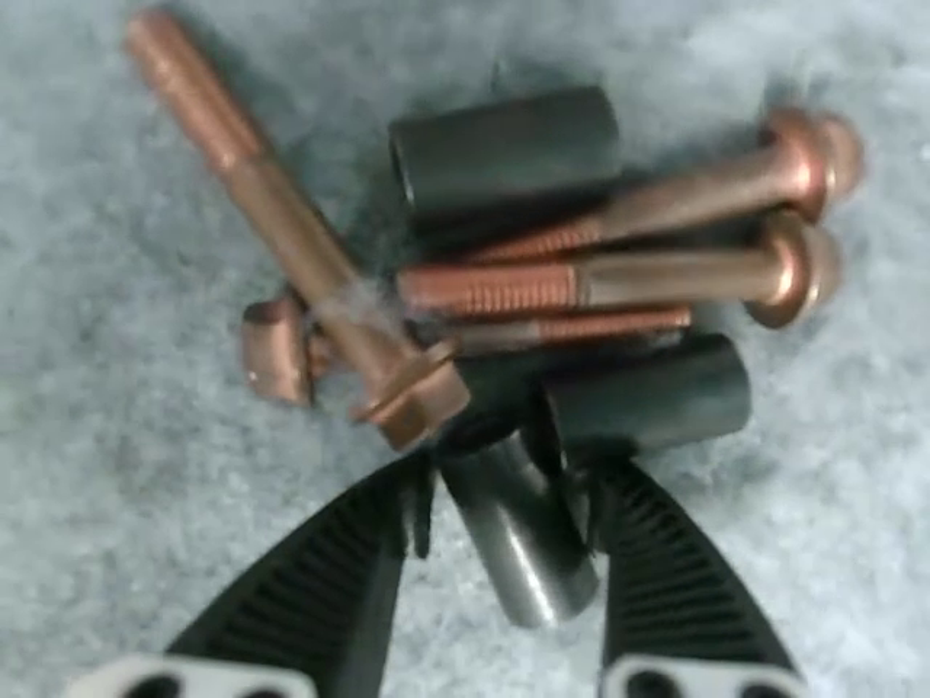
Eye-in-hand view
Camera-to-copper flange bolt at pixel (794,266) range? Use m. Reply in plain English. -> 0.105 meters from the camera.
